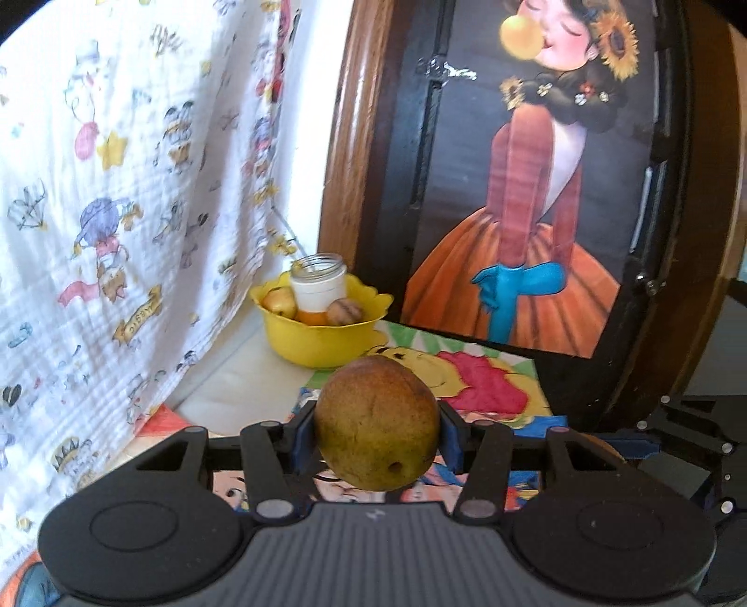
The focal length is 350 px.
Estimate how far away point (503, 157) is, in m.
0.71
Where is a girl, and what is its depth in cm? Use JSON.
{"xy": [536, 186], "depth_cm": 72.5}
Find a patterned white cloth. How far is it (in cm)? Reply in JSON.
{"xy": [116, 186], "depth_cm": 19.1}
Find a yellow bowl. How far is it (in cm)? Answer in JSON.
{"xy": [322, 343], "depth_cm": 47.5}
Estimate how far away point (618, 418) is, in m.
0.84
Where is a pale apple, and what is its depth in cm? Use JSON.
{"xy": [279, 301], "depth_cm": 49.9}
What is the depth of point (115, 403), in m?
0.24
